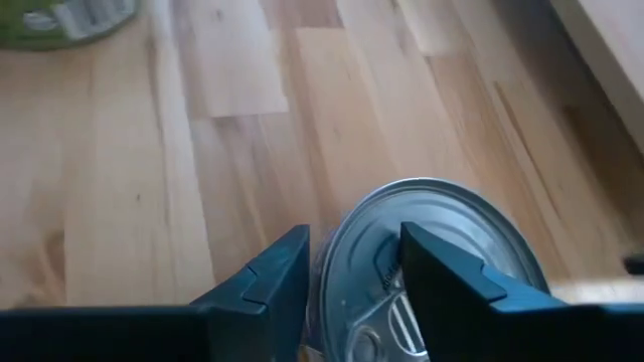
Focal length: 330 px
Lining the jaws up with the green-labelled tuna tin at (43, 24) requires a translation of 12.3 cm left and 6.9 cm up.
Moving straight along its axis, the tool tip reaches the level of the green-labelled tuna tin at (43, 24) after 4.5 cm.
